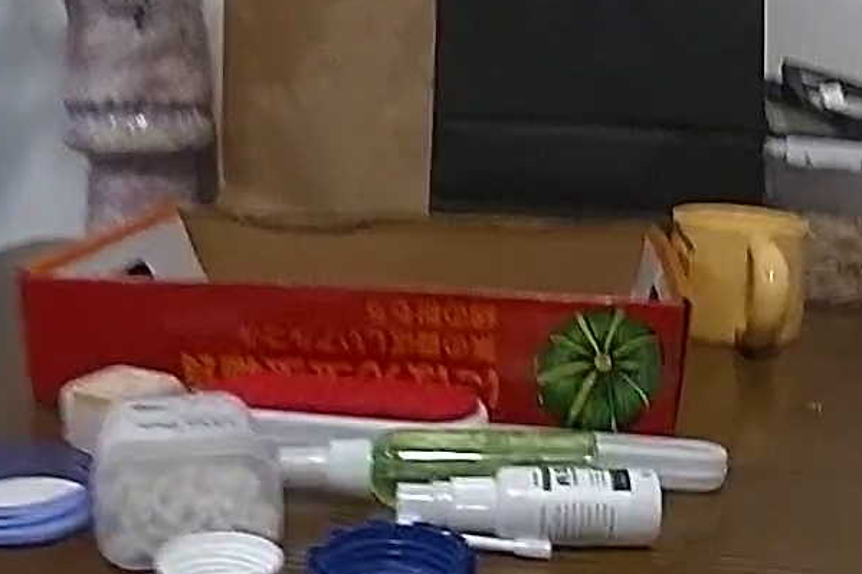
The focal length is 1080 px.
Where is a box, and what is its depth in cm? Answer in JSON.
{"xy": [487, 302], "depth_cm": 47.3}
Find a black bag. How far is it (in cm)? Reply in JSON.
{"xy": [597, 5], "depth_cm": 74.6}
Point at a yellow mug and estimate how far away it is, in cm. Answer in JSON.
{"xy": [741, 258], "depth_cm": 62.7}
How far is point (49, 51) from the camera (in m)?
1.034
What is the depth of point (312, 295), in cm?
49.1
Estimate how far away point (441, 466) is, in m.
0.401
